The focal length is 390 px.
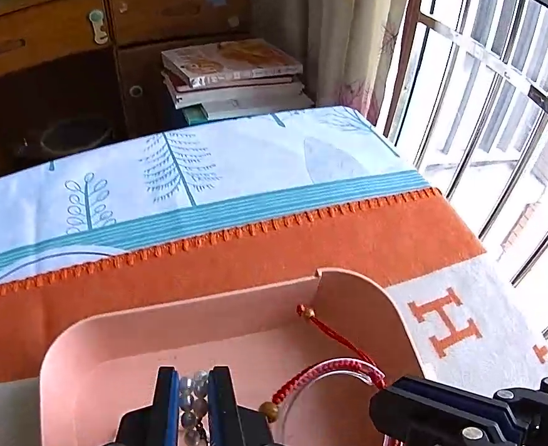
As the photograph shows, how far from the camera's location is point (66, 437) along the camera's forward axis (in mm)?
141

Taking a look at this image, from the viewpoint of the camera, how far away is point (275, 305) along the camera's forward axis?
0.20 metres

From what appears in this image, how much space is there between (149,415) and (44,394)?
90 millimetres

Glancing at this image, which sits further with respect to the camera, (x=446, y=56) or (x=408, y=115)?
(x=408, y=115)

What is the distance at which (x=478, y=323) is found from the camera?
9.61 inches

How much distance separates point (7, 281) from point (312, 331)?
21.1 cm

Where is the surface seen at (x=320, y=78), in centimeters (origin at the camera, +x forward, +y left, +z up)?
(68.6, -9.7, 27.0)

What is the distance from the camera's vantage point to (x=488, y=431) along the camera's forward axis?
0.10m

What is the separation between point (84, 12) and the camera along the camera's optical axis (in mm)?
709

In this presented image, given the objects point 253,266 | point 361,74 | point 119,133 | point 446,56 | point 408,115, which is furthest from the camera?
point 119,133

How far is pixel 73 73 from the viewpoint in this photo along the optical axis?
0.98m

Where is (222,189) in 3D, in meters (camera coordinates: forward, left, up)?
(0.304, 0.040, 0.026)

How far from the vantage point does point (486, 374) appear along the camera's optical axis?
0.713ft

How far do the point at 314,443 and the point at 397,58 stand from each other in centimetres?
57.2

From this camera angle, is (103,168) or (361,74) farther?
(361,74)

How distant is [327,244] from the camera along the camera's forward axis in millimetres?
274

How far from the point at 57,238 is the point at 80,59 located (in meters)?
0.87

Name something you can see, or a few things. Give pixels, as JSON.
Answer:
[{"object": "grey bead string", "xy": [191, 409]}]
